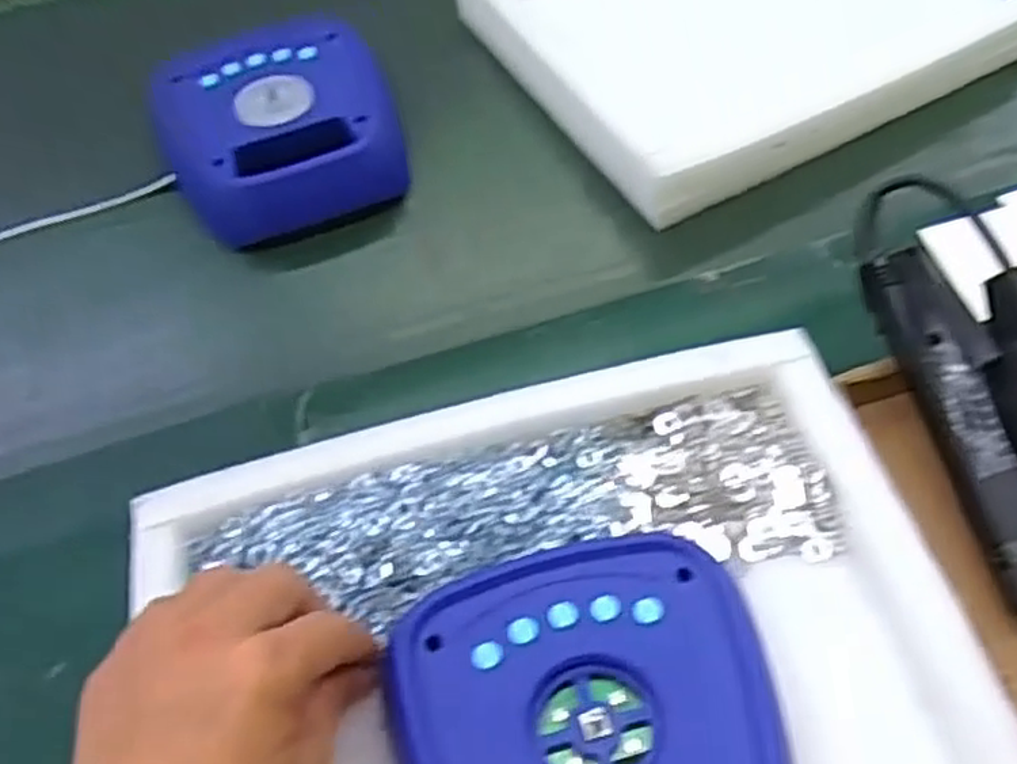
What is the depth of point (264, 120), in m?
0.609
